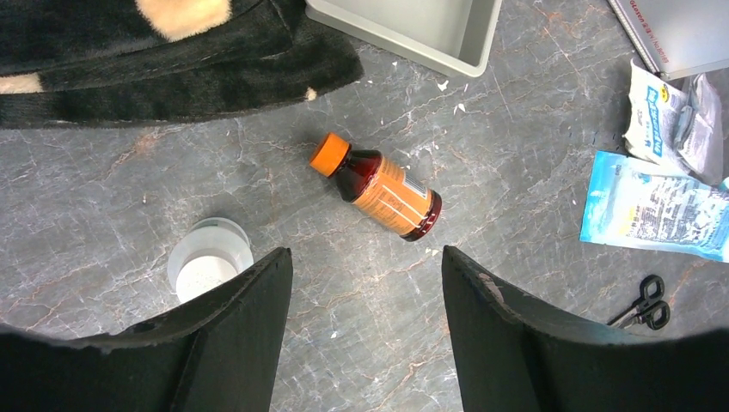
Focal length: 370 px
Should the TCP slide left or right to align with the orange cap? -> left
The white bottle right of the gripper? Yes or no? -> no
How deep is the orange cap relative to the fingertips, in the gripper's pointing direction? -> 11 cm
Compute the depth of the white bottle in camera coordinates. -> 18 cm
